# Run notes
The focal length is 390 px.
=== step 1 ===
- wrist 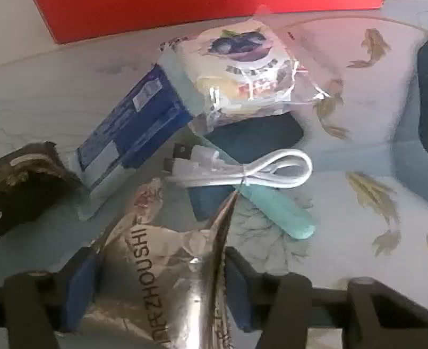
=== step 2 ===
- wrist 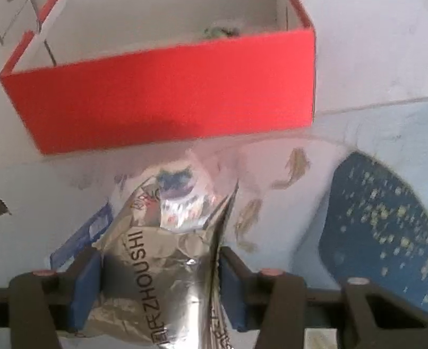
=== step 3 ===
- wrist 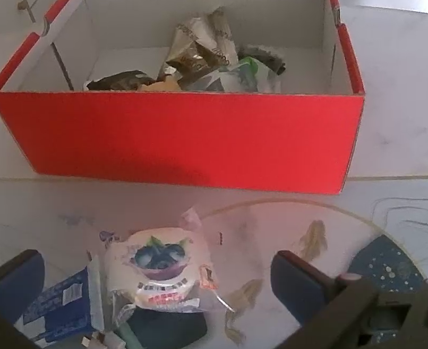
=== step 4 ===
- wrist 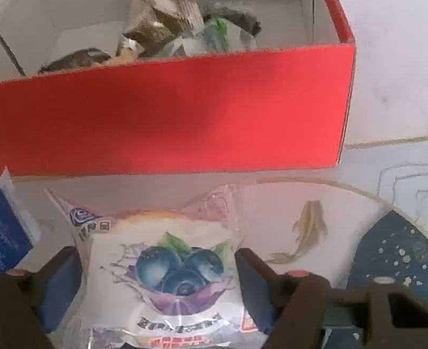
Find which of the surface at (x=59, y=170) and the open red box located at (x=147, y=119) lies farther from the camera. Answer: the surface at (x=59, y=170)
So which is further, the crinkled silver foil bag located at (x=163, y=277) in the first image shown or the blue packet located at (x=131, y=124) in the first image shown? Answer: the blue packet
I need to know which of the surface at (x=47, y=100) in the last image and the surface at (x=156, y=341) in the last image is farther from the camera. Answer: the surface at (x=47, y=100) in the last image
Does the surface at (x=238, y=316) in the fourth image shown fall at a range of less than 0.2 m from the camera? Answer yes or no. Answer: yes
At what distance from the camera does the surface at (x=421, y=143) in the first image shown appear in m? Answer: ~0.216 m
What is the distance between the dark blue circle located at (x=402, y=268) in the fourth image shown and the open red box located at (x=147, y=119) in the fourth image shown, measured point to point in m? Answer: ~0.181 m
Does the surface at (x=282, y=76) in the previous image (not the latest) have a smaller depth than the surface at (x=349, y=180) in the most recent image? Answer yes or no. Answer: no
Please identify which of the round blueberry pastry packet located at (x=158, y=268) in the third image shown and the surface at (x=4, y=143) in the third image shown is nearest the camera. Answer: the round blueberry pastry packet located at (x=158, y=268) in the third image shown
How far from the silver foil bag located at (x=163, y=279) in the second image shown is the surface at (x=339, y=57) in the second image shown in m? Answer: ~0.398 m
